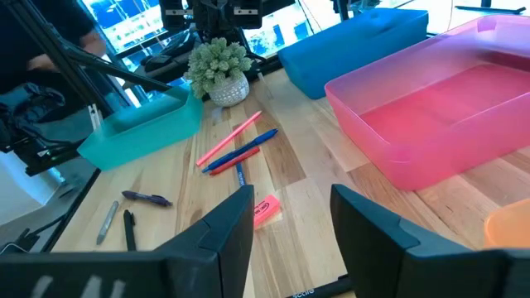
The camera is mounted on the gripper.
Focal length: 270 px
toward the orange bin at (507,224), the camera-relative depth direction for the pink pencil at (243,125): closer
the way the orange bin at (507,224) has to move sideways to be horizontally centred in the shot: left.
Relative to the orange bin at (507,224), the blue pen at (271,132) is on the left in the image.
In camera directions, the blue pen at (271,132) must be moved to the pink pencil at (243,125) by 5.2 cm left, 1.8 cm up and 6.6 cm forward.
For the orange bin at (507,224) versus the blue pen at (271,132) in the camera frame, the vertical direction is down.
